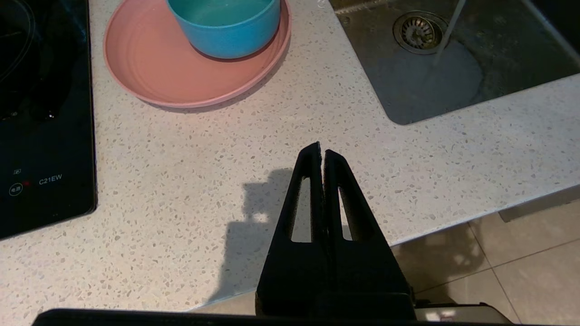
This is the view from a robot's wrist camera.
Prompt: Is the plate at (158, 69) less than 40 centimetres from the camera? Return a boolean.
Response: True

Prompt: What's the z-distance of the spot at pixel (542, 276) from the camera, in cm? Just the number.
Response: 92.4

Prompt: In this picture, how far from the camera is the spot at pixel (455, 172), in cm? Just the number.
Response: 26.9

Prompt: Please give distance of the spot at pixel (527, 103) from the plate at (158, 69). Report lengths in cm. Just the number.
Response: 38.1

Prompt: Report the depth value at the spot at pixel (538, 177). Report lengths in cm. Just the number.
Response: 26.6

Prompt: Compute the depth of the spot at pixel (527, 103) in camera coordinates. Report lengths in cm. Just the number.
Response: 29.4

